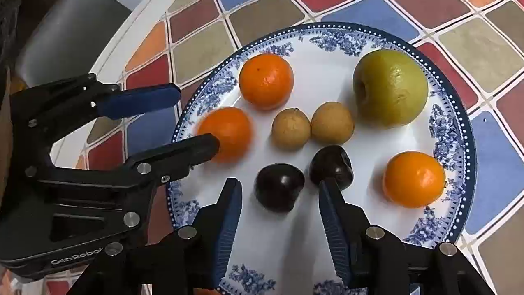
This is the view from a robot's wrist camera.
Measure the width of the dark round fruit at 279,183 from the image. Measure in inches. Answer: about 0.9 inches
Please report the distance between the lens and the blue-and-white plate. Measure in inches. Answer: about 5.2 inches
